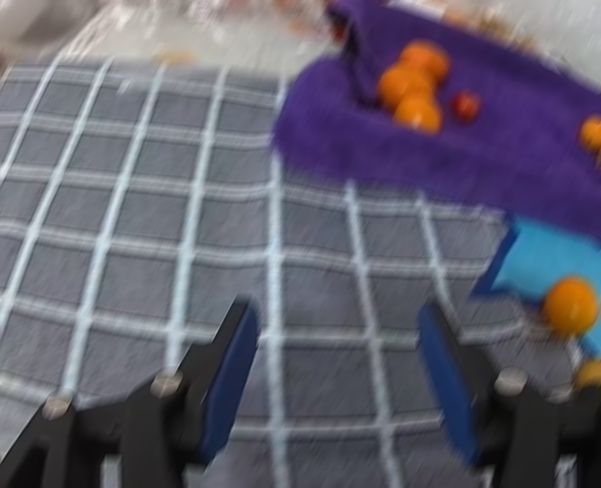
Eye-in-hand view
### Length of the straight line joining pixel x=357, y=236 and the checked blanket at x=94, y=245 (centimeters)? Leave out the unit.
13.3

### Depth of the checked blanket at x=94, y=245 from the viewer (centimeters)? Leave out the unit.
16.9

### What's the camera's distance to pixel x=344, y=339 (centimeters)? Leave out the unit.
16.3

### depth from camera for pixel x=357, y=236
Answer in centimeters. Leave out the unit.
19.7

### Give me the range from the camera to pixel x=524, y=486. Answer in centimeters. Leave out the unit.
4.6

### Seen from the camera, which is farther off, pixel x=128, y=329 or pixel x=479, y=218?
pixel x=479, y=218

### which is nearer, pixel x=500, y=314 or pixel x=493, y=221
pixel x=500, y=314

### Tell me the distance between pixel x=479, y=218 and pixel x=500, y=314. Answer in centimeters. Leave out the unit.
6.4

